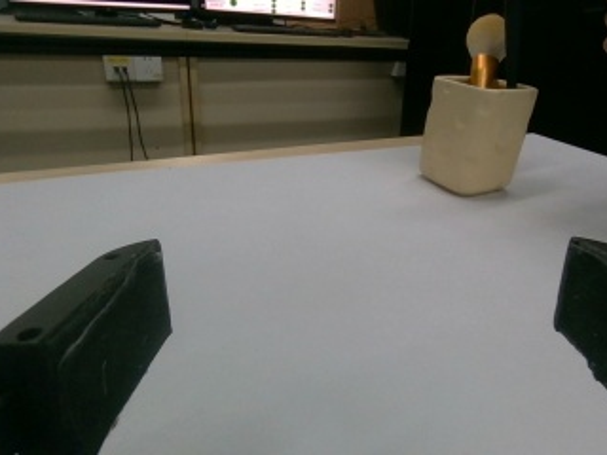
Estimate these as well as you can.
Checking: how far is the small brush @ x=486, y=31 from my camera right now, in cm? 40.5 cm.
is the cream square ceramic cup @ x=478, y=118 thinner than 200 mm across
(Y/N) Y.
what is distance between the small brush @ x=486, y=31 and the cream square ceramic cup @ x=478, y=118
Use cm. 9.6 cm.
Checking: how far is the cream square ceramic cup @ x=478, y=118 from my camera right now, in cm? 38.5 cm.
